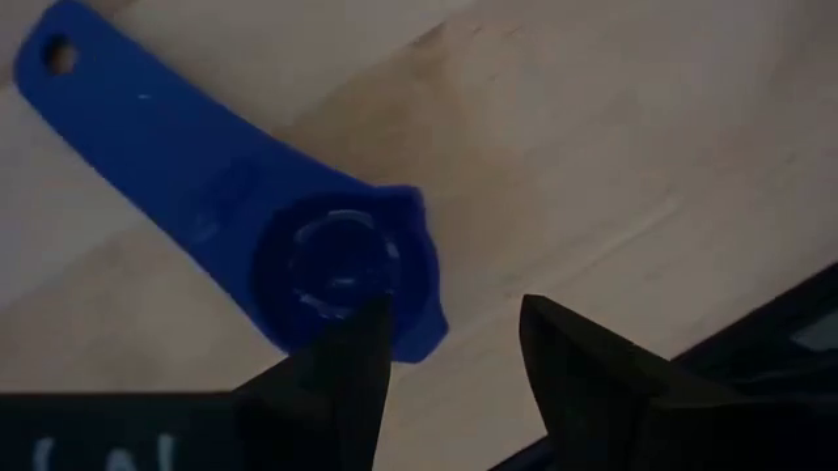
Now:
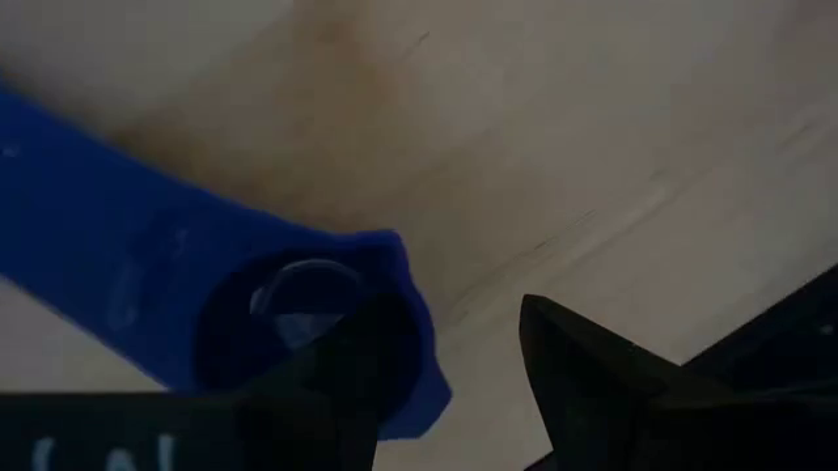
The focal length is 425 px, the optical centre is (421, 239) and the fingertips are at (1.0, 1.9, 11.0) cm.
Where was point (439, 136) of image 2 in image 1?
[489, 152]
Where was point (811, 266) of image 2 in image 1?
[790, 277]
